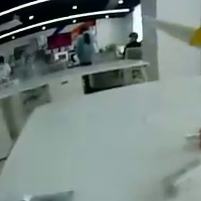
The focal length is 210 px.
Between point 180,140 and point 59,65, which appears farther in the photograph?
point 59,65

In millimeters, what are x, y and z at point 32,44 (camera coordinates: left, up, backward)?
(1963, 1544, -5491)

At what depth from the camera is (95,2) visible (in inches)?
220.44

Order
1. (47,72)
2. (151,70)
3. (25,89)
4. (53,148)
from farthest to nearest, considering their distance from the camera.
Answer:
(47,72) > (151,70) > (25,89) > (53,148)

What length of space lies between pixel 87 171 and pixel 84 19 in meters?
5.960

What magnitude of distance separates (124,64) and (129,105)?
1.996 metres

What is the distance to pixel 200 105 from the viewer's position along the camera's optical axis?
66.7 centimetres

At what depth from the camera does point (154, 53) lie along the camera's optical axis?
2.731 metres

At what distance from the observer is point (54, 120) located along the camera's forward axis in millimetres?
818

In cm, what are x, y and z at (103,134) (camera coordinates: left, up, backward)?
(-0.8, -9.2, -58.0)

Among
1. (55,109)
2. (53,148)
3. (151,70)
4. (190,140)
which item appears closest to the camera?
(190,140)

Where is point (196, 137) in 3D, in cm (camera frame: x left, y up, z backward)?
(-19.9, -7.6, -40.3)

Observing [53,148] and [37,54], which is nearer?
[53,148]

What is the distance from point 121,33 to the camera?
5.705 metres

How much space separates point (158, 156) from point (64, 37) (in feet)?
16.542

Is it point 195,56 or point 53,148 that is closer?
point 53,148

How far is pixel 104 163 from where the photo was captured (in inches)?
16.93

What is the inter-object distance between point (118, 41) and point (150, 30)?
3009 mm

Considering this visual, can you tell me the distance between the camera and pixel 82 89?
247.6cm

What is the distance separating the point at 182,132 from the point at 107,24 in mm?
5630

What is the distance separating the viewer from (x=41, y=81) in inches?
107.55

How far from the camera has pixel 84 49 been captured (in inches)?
170.85

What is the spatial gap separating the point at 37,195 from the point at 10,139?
108.84 inches
